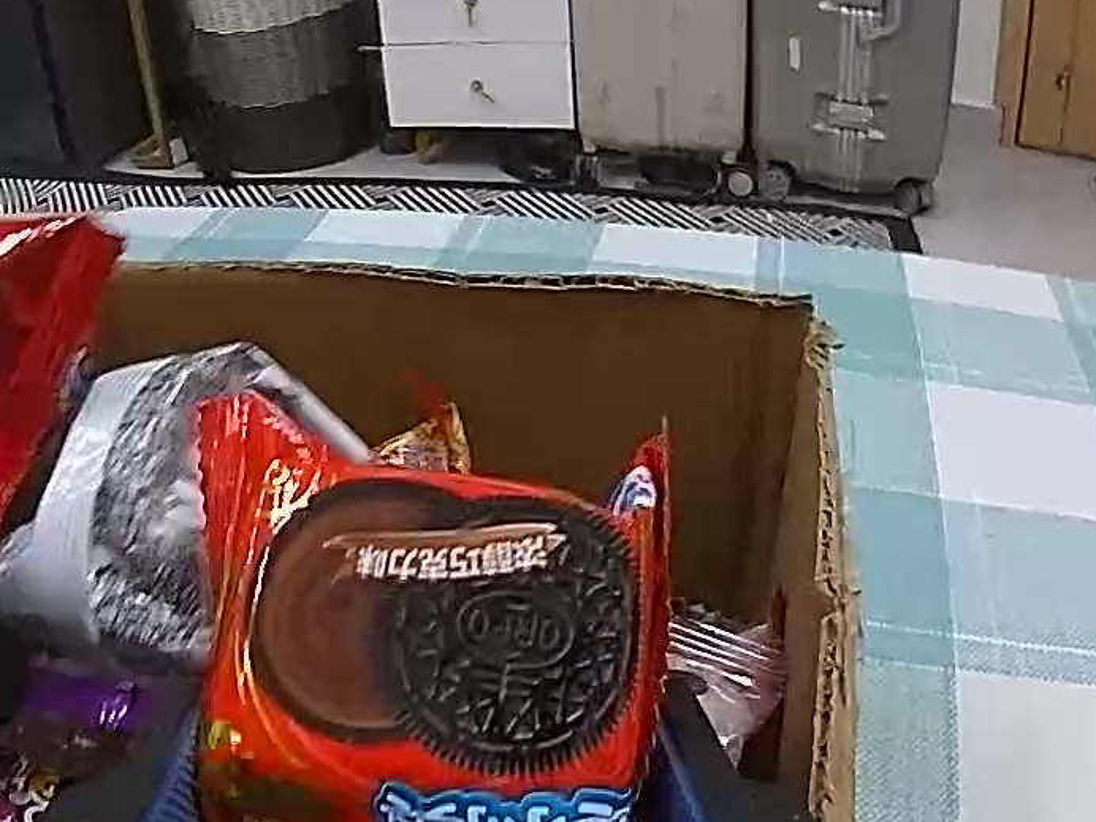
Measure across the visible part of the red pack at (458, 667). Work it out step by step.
Physical size ~ 5.1 cm
Endpoints: (215, 641), (659, 690)
Size in the image = sqrt((659 - 215)**2 + (690 - 641)**2) = 447 px
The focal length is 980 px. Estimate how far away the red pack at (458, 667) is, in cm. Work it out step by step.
Distance = focal length * physical size / size in the image = 980 * 5.1 / 447 = 11.2 cm
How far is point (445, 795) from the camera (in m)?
0.10
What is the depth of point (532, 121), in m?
1.89
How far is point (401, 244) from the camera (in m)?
0.48
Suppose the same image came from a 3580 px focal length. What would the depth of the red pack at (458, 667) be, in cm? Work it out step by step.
Distance = focal length * physical size / size in the image = 3580 * 5.1 / 447 = 40.8 cm
